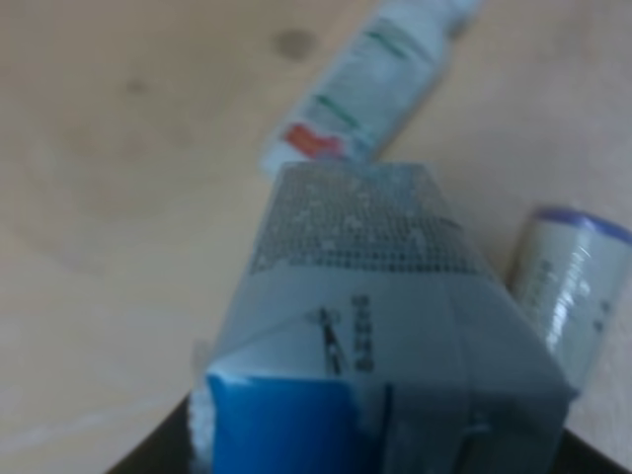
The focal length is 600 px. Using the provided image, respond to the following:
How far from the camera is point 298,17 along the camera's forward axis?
13.30 inches

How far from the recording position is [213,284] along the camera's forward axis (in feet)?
1.118

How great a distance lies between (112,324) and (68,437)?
0.066 m

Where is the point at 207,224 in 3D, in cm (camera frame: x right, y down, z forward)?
(-6.0, -0.5, 33.7)

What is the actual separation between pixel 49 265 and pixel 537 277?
0.883ft

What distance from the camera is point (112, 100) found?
1.042 feet

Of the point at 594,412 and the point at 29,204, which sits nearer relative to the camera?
the point at 29,204

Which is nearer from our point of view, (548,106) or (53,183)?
(53,183)

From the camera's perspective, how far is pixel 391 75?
0.342 m

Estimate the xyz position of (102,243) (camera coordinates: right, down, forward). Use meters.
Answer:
(-0.114, 0.005, 0.323)

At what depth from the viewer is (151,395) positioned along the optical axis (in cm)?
33.8

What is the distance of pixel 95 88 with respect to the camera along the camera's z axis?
1.033ft

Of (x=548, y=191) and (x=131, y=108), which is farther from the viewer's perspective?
(x=548, y=191)

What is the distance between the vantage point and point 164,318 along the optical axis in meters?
0.335

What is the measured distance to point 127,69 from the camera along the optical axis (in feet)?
1.044

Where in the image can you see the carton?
(385, 325)

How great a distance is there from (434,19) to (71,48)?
20.0 cm

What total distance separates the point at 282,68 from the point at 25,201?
0.154 meters
